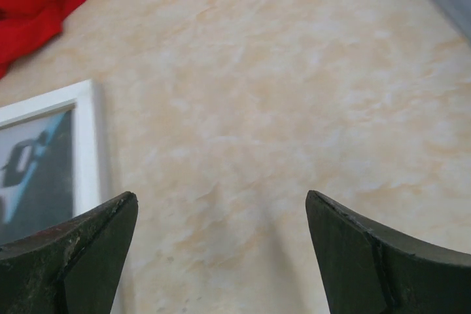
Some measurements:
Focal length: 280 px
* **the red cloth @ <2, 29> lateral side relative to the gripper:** left
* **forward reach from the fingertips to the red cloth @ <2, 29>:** 264 mm
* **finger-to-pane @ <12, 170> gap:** 287 mm
